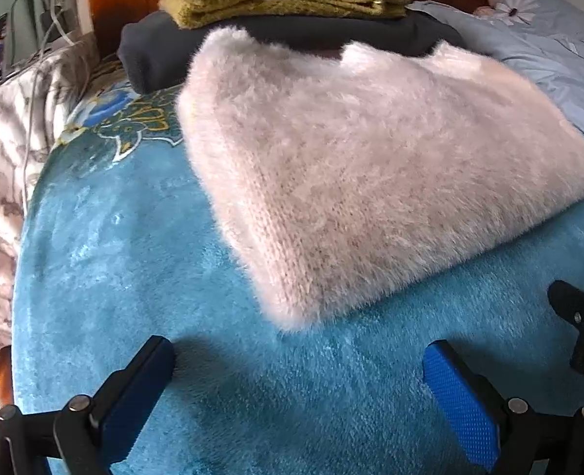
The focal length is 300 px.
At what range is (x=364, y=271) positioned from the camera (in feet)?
0.284

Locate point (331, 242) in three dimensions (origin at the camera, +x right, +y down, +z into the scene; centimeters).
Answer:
(1.1, 0.1, 8.4)

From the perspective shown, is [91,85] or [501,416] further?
[91,85]

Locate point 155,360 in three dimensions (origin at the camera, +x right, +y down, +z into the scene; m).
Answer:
(-0.046, 0.040, 0.087)

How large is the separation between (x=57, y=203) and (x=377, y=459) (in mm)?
234

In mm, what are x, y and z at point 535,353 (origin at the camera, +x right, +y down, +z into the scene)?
(111, 51, 95)

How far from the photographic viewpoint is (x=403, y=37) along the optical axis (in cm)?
25.5

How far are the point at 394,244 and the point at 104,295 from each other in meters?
0.123

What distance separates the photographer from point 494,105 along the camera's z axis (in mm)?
166

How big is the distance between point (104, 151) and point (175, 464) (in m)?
0.218

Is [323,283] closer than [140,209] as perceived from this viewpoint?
Yes

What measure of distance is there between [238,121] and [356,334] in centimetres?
9.2

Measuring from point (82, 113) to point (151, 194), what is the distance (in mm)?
217

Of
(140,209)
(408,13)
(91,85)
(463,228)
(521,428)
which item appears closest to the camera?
(521,428)

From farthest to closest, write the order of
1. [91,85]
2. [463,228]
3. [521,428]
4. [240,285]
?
[91,85] > [240,285] > [463,228] > [521,428]

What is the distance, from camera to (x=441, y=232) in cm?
9.4

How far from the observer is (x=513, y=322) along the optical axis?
4.19 inches

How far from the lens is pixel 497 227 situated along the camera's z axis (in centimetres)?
10.6

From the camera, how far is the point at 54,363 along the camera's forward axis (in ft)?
0.306

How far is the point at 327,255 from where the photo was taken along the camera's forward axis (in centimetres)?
8.3

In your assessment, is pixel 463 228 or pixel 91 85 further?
pixel 91 85

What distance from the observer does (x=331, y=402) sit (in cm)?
9.0

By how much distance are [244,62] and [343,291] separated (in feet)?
0.415
